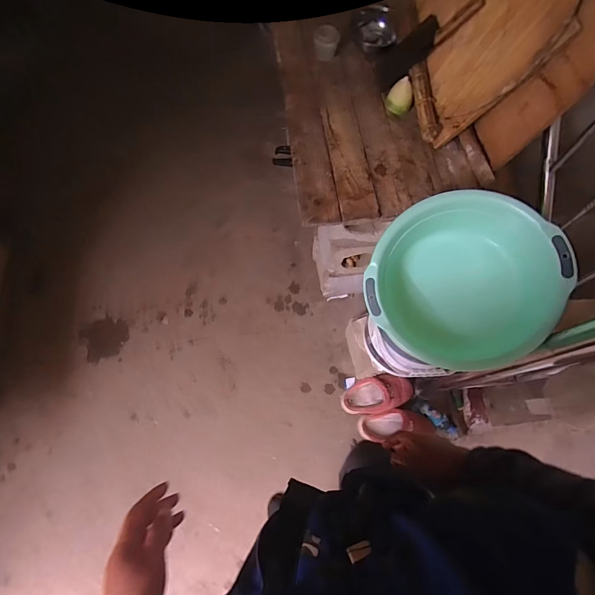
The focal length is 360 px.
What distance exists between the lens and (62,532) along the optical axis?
1.194 m

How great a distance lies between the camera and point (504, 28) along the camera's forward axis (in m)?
0.801

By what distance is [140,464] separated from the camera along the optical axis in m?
1.257

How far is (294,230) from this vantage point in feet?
5.249

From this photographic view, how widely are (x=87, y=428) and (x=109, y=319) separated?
40.3cm

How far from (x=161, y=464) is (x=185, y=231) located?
933 mm

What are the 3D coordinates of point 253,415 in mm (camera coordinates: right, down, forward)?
(-159, 426, 1313)

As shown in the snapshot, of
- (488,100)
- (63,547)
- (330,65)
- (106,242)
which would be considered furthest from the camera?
(106,242)

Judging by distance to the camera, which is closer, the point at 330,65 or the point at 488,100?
the point at 488,100

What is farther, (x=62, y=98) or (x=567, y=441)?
(x=62, y=98)

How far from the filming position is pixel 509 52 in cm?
78.5

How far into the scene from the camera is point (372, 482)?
0.412 metres

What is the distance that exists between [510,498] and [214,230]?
4.934 feet

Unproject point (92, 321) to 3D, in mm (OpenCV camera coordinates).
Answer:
(-799, 92, 1415)

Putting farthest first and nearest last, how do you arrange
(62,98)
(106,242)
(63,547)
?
(62,98) → (106,242) → (63,547)

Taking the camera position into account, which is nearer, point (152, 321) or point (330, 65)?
point (330, 65)

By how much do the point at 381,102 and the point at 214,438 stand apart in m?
1.190

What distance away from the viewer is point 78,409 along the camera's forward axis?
1308 mm

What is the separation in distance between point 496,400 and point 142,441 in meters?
1.229

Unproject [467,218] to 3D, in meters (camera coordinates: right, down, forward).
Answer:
(0.375, -0.174, 0.804)

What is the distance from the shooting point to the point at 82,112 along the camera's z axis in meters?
1.819

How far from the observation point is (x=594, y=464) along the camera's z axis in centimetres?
133.8

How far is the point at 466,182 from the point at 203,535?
1.306 meters
